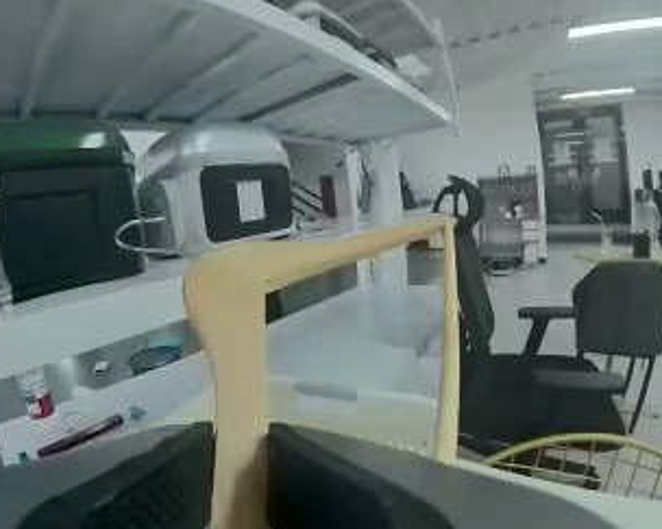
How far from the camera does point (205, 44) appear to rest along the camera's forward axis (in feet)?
1.726

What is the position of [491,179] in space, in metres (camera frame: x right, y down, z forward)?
(2.305, -1.178, 4.599)

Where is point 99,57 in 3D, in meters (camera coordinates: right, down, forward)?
(-0.405, -0.393, 0.445)

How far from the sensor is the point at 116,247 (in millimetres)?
385

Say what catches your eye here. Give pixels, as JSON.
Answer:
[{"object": "hanger", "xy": [236, 527]}]

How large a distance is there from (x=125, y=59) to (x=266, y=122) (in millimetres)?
669

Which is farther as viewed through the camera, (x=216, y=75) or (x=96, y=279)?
(x=216, y=75)

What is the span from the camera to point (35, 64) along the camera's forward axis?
370mm

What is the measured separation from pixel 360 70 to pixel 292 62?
161 mm

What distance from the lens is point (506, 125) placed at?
14.338 feet

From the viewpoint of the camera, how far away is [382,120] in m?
1.318

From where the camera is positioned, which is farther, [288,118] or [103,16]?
[288,118]

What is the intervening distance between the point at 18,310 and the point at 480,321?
1.041 m

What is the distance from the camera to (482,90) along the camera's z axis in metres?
4.351

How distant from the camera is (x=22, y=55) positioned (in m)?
0.336

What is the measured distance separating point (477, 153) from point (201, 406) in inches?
202.45

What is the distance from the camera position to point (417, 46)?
1.486 m

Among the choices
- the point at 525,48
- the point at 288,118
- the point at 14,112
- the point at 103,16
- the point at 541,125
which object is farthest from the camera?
the point at 541,125
